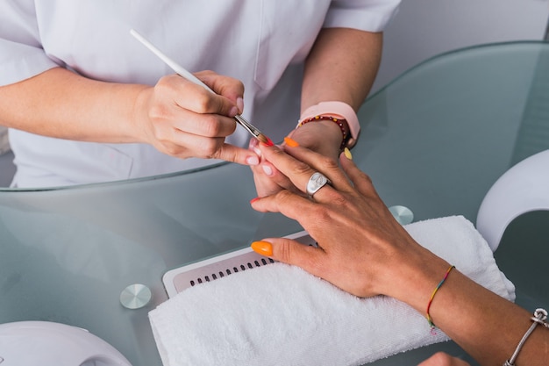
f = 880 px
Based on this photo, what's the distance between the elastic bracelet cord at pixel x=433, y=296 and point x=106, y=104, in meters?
Approximately 0.396 meters.
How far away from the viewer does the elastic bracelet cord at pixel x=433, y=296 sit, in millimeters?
I'd estimate 775 millimeters.
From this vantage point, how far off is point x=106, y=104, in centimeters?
Roughly 93.0 centimeters.
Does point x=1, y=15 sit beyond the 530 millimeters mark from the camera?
yes
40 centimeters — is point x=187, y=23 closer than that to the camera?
no
